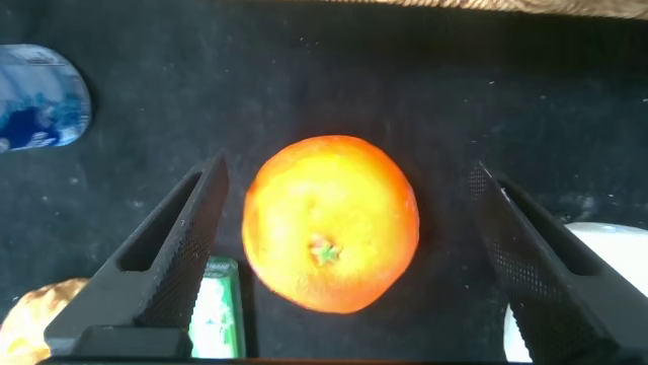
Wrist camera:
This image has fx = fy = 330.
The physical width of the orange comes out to 2.6 inches.
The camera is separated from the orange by 4.5 inches.
